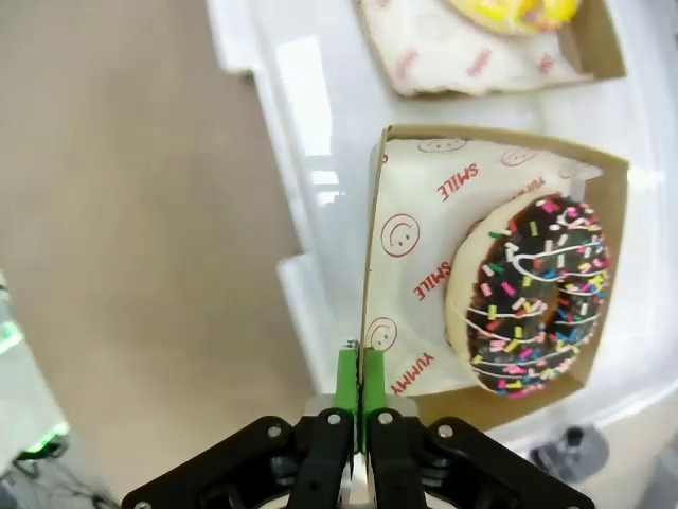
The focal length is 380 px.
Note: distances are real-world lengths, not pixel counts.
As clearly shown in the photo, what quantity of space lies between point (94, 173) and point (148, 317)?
0.341 feet

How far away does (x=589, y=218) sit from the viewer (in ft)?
0.482

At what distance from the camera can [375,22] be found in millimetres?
169

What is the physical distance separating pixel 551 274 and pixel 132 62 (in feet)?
0.848

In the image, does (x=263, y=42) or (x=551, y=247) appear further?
(x=263, y=42)

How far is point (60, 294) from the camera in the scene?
236 millimetres

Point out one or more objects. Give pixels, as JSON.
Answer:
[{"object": "cardboard box", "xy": [373, 244]}]

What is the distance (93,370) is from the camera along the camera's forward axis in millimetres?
253

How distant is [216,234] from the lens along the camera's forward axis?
0.221 m

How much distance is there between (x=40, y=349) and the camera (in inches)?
9.88

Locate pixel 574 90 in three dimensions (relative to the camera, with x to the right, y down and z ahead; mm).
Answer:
(137, -101, 179)

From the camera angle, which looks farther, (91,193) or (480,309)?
(91,193)

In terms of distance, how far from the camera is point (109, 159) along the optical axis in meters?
0.209

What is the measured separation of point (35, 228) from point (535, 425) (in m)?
0.391

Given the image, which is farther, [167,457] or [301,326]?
[167,457]

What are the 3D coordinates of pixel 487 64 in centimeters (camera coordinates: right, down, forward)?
(7.9, -10.7, 17.6)

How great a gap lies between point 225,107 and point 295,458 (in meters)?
0.185

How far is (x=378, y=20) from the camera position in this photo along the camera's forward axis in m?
0.169
